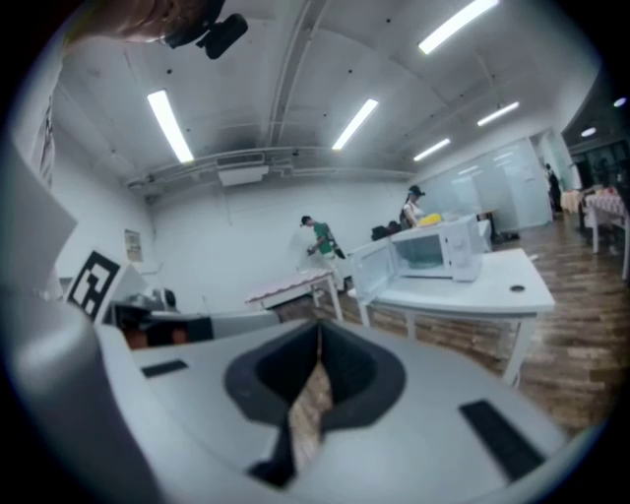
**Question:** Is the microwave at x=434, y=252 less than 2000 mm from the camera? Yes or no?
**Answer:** Yes.

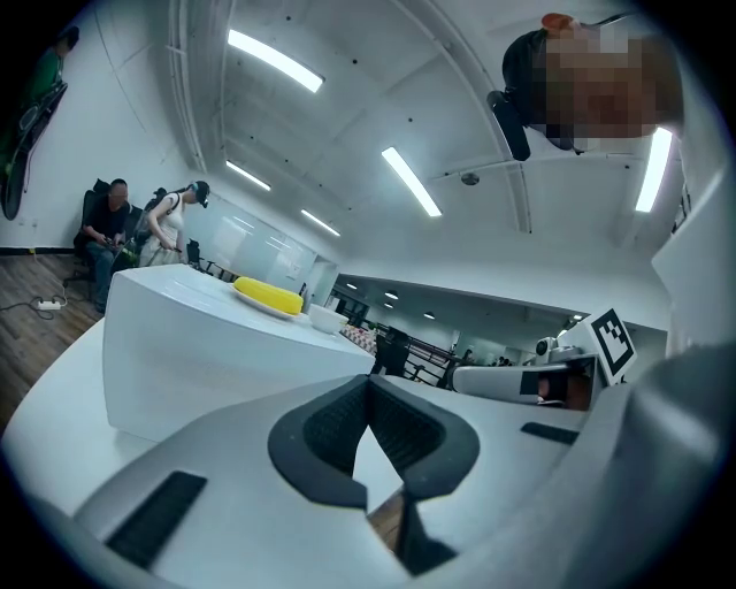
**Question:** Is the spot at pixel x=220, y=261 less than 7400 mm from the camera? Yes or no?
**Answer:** Yes.

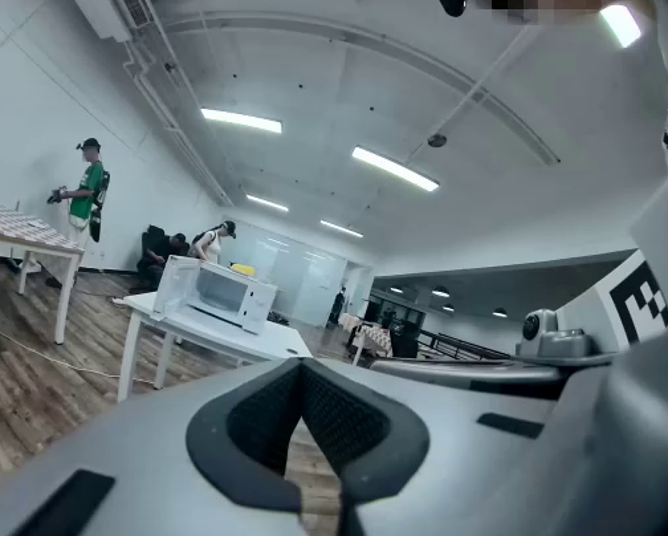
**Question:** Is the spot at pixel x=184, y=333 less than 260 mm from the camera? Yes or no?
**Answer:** No.

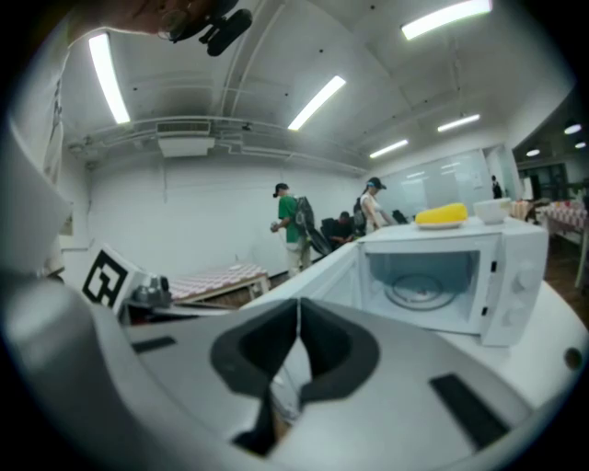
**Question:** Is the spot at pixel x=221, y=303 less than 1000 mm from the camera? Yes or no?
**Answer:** No.

